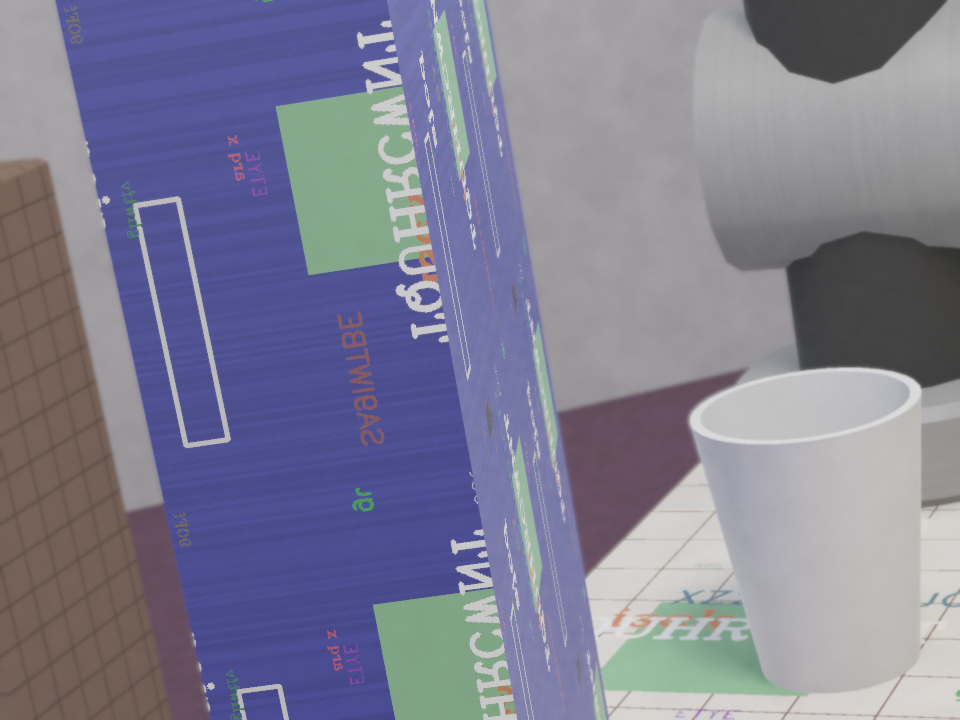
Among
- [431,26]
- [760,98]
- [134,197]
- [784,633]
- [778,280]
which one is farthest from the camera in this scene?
[778,280]

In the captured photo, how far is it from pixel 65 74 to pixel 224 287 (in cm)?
281.5

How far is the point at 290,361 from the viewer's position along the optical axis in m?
0.446

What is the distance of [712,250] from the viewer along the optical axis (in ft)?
11.281

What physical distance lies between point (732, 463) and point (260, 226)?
0.286m

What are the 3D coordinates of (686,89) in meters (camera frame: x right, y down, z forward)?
(0.278, -0.364, 3.378)

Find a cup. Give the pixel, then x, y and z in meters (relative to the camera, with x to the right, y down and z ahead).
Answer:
(821, 520), at (0.094, 0.044, 0.695)

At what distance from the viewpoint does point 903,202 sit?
2.724 feet

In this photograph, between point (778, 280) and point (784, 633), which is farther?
point (778, 280)

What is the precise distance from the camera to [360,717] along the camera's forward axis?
465 mm

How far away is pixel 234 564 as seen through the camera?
45.8 centimetres

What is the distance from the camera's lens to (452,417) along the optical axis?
44.7cm

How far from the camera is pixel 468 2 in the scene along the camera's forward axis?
57.1 centimetres

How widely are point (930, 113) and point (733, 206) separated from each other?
7.4 cm

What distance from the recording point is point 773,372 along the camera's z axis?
906 millimetres

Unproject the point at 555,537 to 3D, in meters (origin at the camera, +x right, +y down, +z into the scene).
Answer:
(0.018, 0.042, 0.592)

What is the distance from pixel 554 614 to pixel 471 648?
0.343ft

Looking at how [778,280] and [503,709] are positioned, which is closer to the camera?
[503,709]
